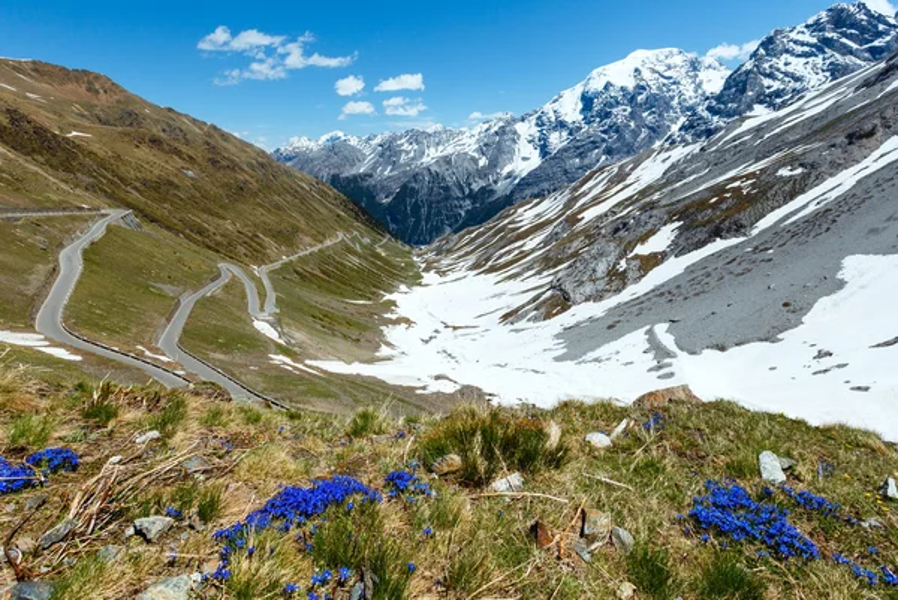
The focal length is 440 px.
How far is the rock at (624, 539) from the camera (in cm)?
479.7
